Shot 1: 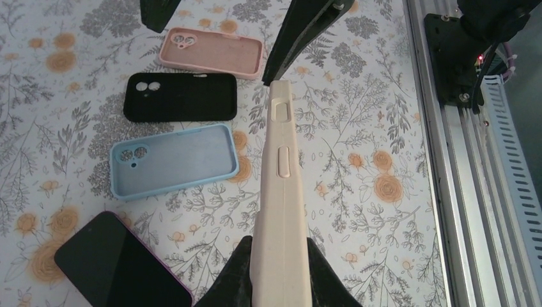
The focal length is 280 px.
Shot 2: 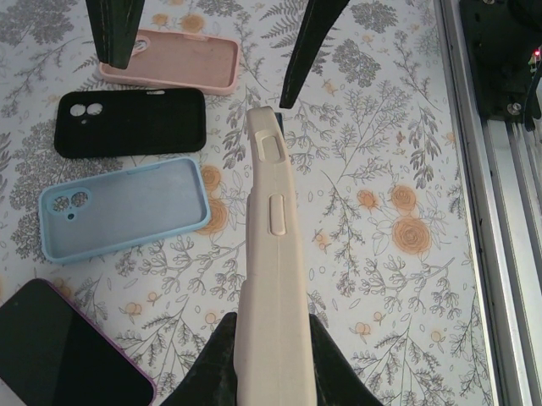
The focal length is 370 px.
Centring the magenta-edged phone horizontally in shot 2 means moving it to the right.
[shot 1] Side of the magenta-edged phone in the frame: left.
